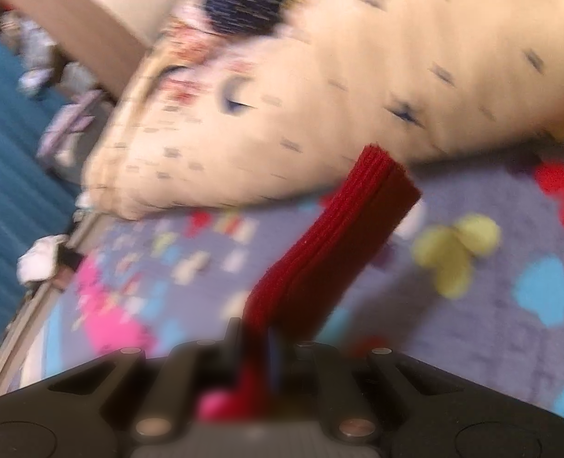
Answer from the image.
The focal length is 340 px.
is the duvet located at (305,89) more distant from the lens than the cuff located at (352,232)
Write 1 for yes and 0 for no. 1
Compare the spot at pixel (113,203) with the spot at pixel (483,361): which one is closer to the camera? The spot at pixel (483,361).
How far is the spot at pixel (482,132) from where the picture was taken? 219 millimeters.
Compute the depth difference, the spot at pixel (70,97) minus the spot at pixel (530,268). 1966 millimeters.
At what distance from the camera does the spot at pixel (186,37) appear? 866 millimeters.
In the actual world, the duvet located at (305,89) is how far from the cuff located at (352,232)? 199 millimeters.
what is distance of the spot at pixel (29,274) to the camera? 1532 millimeters.
